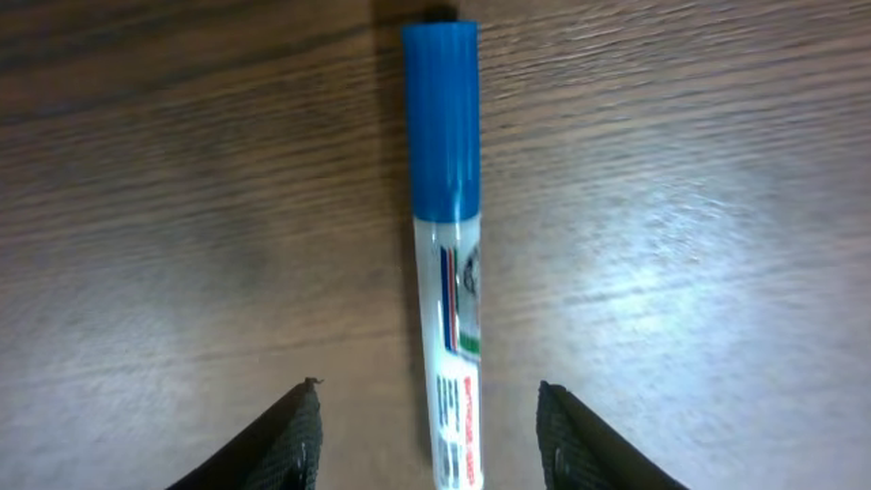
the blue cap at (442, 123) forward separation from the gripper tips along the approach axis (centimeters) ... 2.0
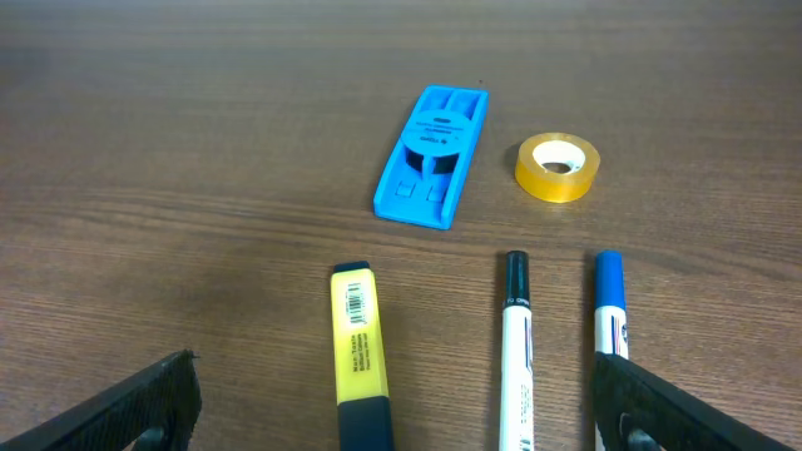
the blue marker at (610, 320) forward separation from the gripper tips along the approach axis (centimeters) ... 10.0
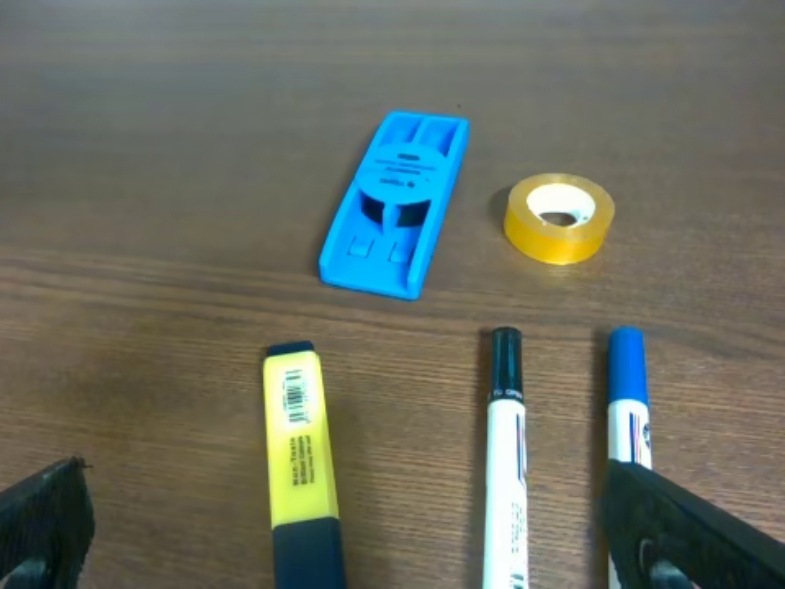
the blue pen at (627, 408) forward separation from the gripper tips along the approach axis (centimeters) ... 10.4
